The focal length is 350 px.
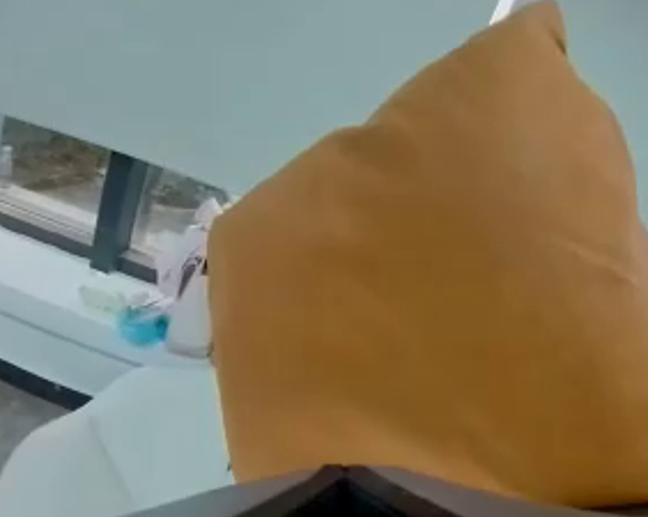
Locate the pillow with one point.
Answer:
[458, 315]

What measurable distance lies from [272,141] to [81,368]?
82.8 cm

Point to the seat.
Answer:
(99,456)

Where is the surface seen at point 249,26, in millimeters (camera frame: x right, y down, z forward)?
(-194, -600, 820)

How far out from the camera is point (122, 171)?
95.0 centimetres

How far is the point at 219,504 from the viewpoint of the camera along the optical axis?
0.246 ft

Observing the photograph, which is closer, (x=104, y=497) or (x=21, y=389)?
(x=104, y=497)

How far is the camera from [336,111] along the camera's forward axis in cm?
90.3

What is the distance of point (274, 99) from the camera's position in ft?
2.897

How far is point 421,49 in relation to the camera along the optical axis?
2.835 ft

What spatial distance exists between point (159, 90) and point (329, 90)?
447 millimetres

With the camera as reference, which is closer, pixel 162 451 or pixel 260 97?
pixel 162 451

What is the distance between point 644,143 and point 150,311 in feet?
5.640

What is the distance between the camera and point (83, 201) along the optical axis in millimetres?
1144

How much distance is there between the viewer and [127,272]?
1066 mm

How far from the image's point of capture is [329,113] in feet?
2.965

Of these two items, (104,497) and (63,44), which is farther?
(63,44)

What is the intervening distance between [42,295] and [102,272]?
236mm

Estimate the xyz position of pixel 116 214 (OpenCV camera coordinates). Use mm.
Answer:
(-631, -143, 986)
